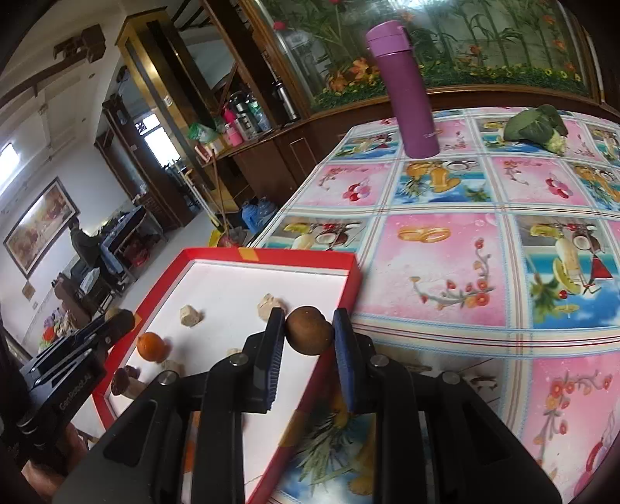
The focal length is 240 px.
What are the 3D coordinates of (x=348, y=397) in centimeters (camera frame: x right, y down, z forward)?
(1.4, 4.8, 7.0)

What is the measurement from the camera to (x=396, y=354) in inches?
5.73

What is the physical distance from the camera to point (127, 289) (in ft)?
8.893

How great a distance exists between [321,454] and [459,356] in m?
0.109

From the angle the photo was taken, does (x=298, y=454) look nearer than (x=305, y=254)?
Yes

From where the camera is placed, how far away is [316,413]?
13.6 cm

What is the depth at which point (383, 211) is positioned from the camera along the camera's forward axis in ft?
0.875

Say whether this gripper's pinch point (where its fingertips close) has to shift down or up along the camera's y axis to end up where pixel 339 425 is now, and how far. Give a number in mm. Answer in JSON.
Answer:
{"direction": "down", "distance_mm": 72}

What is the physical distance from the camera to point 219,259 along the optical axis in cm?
29.4

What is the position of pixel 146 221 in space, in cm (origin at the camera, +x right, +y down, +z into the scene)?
(-261.7, -54.9, 321.6)

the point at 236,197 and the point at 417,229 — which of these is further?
the point at 236,197

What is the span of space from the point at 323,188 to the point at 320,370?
283mm

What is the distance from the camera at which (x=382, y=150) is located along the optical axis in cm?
40.0

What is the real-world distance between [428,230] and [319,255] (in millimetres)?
113

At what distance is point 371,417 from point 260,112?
5.633ft

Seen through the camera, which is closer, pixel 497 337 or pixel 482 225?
pixel 497 337

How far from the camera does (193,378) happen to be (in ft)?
0.238

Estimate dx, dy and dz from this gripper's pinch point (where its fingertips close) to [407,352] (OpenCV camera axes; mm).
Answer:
(67, 30, 13)

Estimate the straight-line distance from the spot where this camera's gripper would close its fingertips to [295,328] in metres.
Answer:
0.015

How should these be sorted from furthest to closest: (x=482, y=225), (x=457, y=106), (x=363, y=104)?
1. (x=363, y=104)
2. (x=457, y=106)
3. (x=482, y=225)

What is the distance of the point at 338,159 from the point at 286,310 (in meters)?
0.324

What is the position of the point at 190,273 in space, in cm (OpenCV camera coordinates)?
(-17.0, 2.5, 31.7)

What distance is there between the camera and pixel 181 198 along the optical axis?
333.0 cm

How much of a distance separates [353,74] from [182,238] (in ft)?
9.649

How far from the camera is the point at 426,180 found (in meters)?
0.276

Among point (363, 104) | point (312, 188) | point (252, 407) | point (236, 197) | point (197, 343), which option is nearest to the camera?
point (252, 407)

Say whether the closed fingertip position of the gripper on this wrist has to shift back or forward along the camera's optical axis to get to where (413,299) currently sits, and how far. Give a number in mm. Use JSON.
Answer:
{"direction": "forward", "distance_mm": 42}
